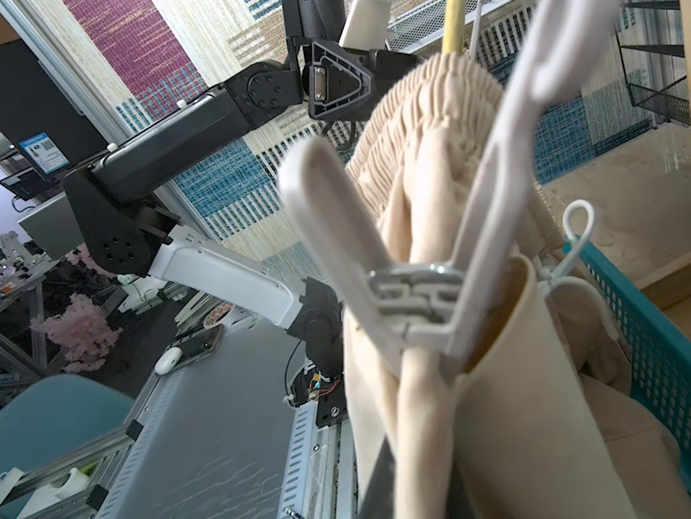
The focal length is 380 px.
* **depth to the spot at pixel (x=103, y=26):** 737 millimeters
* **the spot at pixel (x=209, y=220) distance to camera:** 921 millimeters
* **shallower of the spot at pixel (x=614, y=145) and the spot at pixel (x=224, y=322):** The spot at pixel (x=614, y=145)
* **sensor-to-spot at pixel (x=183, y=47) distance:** 742 millimeters
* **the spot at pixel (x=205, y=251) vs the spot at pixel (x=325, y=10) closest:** The spot at pixel (x=325, y=10)
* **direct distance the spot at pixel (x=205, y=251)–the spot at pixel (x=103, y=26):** 482 millimeters
